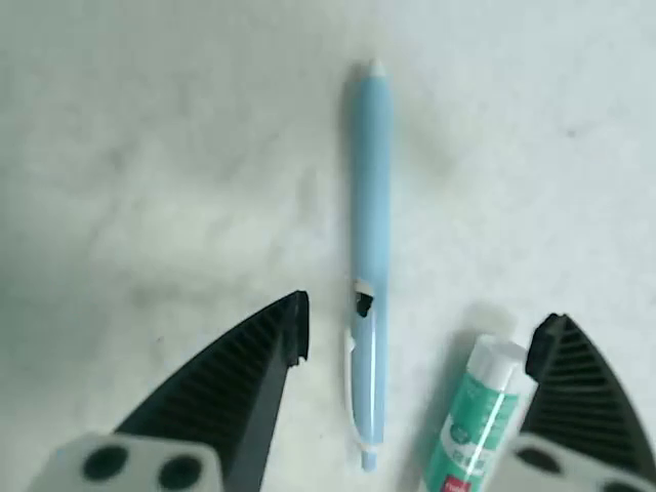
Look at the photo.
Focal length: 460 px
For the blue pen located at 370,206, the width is 15 mm.
